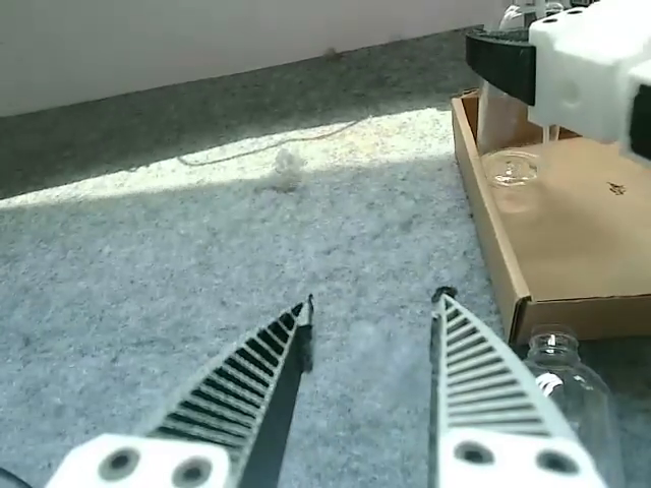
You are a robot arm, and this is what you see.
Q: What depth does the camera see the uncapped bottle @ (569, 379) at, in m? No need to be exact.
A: ~0.19 metres
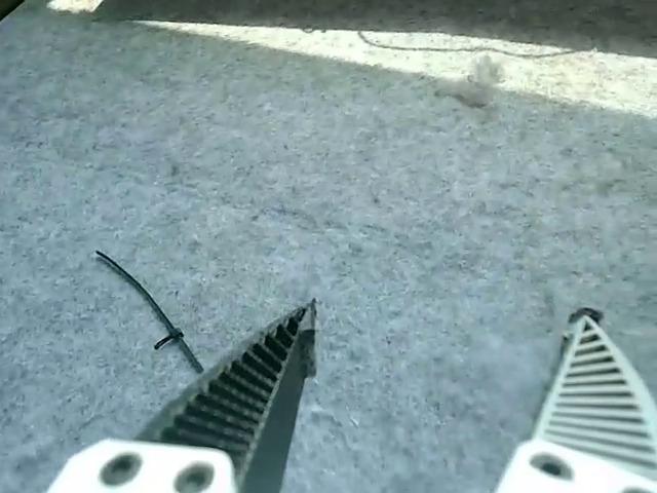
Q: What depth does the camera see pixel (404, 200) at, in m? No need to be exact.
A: ~0.25 metres
